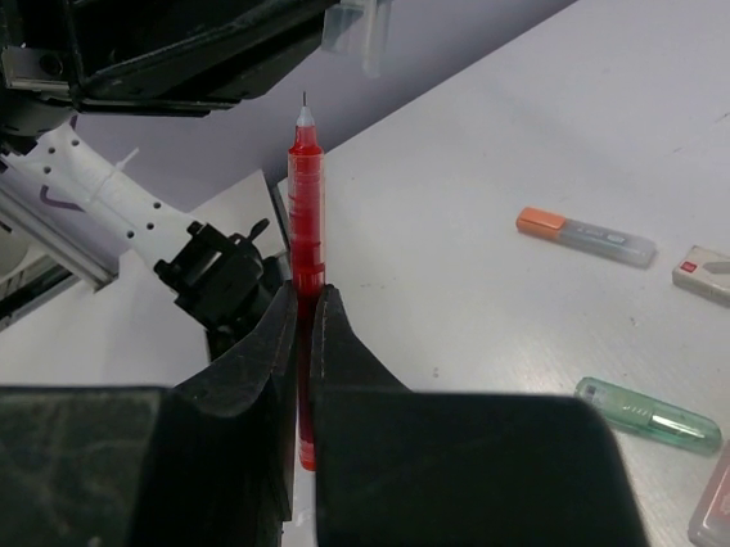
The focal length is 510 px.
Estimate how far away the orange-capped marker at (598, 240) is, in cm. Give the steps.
Actual span: about 11.5 cm
Opposite edges: (518, 217), (652, 256)
Span in the image = sqrt((652 - 518)^2 + (256 - 217)^2) = 140 px
Depth = focal length * actual span / span in the image = 510 * 11.5 / 140 = 41.9 cm
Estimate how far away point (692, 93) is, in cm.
49.6
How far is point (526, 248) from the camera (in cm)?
47.4
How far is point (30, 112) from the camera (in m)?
0.217
